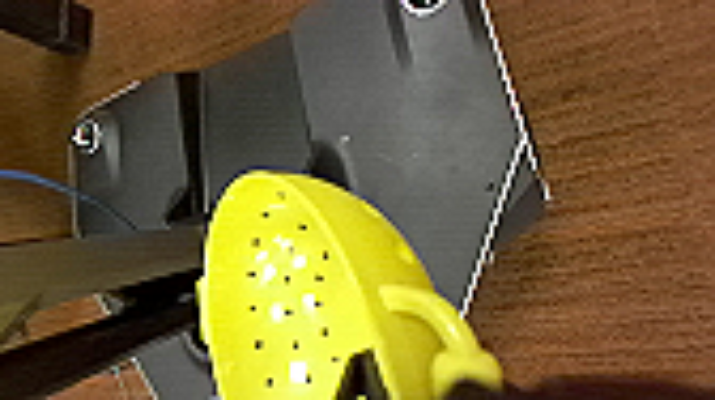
The distance between the lens and the surface at <700, 138> is five hundred twenty-one millimetres.
In the real scene, the surface at <48, 104> and the surface at <640, 227> are separated by one thousand three hundred thirty-nine millimetres, point to point.
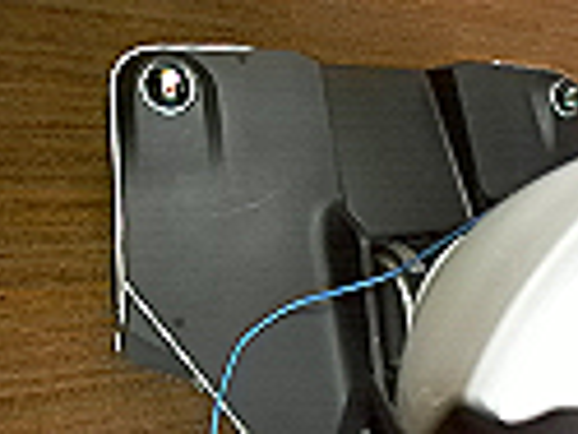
The distance between the lens and the surface at <182, 307> is three hundred ninety-nine millimetres.
In the real scene, the surface at <469, 293> and the white bowl at <561, 288> are separated by twenty-eight millimetres, point to point.
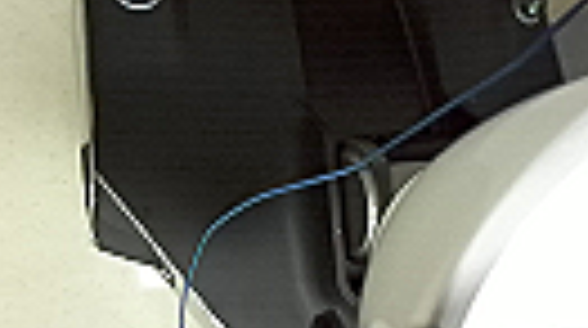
The distance between the lens and the surface at <307, 186> is four hundred fifteen millimetres.
In the real scene, the surface at <307, 92> and the surface at <15, 244> are separated by five hundred eighteen millimetres, point to point.
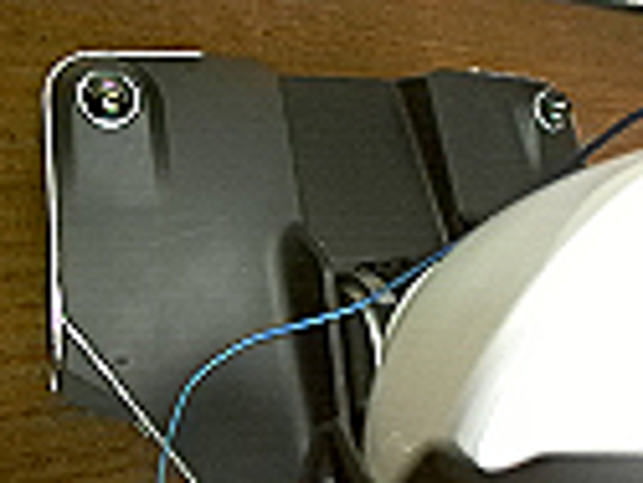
The distance between the lens and the large white bowl at <578, 321> is one hundred thirty-four millimetres.
In the real scene, the large white bowl at <578, 321> and the surface at <228, 136> are separated by three hundred eighty-five millimetres, point to point.
